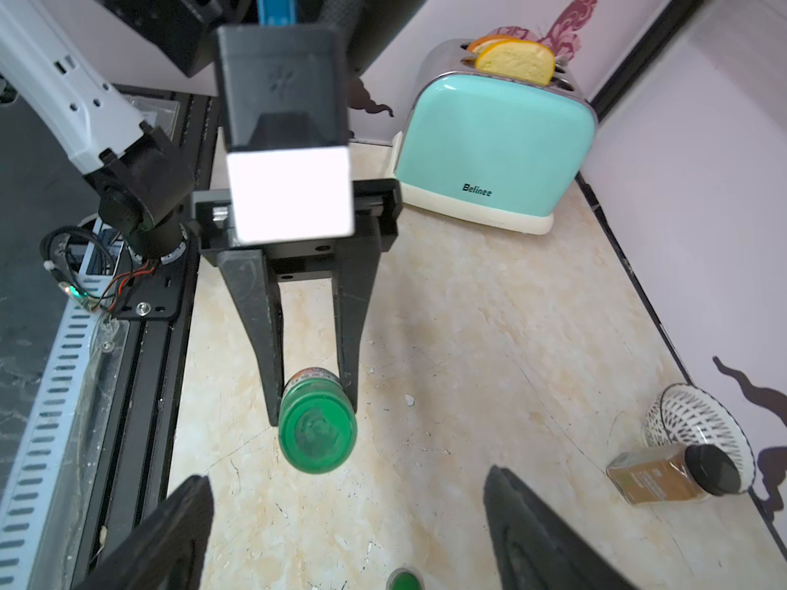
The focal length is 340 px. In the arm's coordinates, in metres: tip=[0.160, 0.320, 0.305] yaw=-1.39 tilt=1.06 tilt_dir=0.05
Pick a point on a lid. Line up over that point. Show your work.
Lid: pixel (316, 425)
Spot straight below the gripper: (280, 523)
Error right in the image ≈ -0.004 m
Error up in the image ≈ 0.026 m
Image right, in the arm's axes = (cos(yaw), sin(yaw)) = (cos(-1.39), sin(-1.39)) = (0.180, -0.984)
Image up, in the arm's axes = (-sin(yaw), cos(yaw)) = (0.984, 0.180)
Move = error right × image right + error up × image up = -0.004 × (0.180, -0.984) + 0.026 × (0.984, 0.180) = (0.025, 0.009) m
Goal = tip + move = (0.160, 0.320) + (0.025, 0.009) = (0.185, 0.329) m
Length of the move = √(0.025² + 0.009²) = 0.027 m
Lined up already (within 0.02 m)? 0.027 ≥ 0.02, so no
